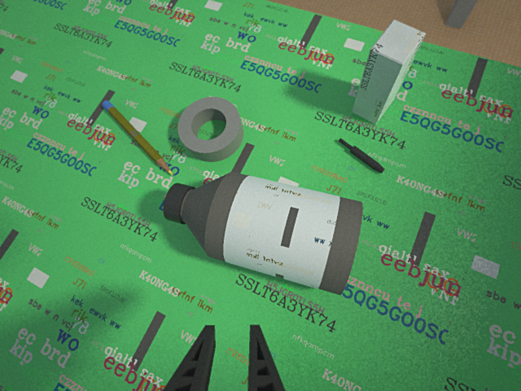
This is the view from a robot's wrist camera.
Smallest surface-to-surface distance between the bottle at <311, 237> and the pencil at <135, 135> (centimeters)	3.5
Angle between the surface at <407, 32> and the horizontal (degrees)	0
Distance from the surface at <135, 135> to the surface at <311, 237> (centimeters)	20.0
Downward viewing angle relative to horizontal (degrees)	71
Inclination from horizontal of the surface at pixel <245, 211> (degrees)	2
